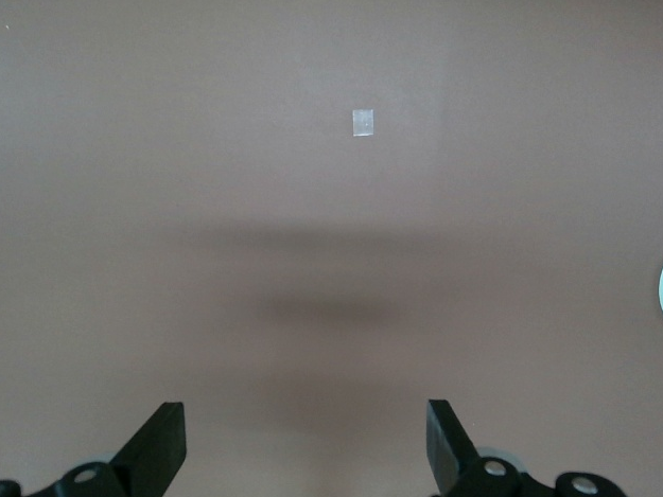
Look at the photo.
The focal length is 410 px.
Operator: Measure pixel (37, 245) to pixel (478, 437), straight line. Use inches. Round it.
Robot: 26 inches.
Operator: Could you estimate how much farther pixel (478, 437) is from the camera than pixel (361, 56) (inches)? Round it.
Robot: 4 inches.
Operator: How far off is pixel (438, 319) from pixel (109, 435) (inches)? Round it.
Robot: 20 inches.
